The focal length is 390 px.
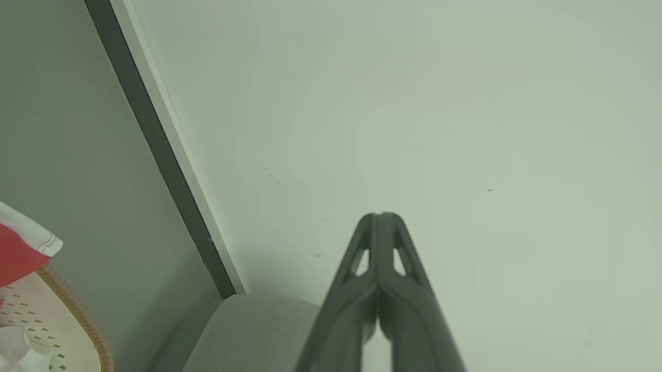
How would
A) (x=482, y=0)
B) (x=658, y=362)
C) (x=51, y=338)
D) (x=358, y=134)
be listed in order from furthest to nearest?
(x=658, y=362) > (x=358, y=134) > (x=482, y=0) > (x=51, y=338)

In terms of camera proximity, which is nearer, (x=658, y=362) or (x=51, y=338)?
(x=51, y=338)

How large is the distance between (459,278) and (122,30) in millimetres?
717

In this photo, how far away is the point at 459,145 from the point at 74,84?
596mm

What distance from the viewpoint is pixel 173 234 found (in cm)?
80.0

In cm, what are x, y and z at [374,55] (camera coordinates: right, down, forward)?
(6.6, -19.2, 57.8)

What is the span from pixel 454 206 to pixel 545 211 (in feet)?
0.543

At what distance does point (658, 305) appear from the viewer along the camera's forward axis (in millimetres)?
704

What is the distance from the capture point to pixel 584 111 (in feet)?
1.850

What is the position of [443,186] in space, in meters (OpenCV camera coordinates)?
(0.199, -0.001, 0.666)

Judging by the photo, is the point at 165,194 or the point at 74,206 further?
the point at 165,194

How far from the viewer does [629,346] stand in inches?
30.24

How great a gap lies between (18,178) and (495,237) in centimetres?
73.7

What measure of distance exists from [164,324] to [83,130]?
37.4 centimetres

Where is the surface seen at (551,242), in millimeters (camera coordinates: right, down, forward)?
(421, 107, 685)

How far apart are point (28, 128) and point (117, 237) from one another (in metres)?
0.212

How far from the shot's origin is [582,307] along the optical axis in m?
0.741

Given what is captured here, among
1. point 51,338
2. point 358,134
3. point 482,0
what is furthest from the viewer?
point 358,134

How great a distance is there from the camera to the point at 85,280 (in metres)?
0.603

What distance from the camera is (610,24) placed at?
1.646 feet

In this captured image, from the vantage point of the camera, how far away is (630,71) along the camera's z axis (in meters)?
0.525

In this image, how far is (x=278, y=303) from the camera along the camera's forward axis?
2.803ft

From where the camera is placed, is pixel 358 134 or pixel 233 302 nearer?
pixel 358 134
